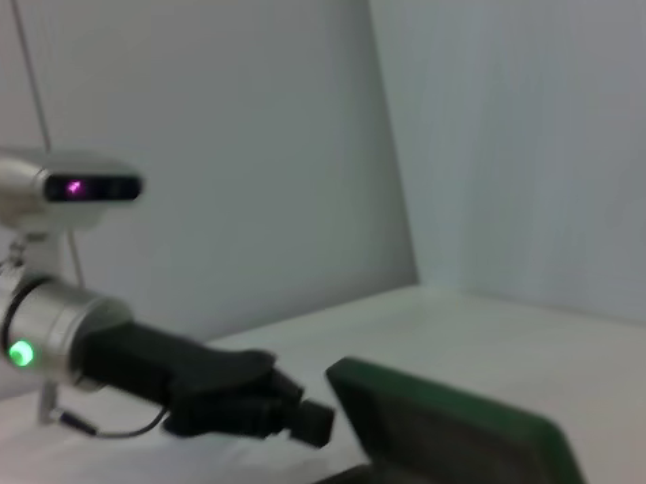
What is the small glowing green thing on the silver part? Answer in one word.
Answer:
Light
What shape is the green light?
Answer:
The green light is round.
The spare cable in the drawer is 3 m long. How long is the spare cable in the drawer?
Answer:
The spare cable is 3 m long.
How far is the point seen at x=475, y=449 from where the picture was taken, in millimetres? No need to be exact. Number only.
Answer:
370
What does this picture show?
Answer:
A robot arm with a black gripper and a camera mounted on it reaches over a white surface near a dark green and black object, with pale walls behind.
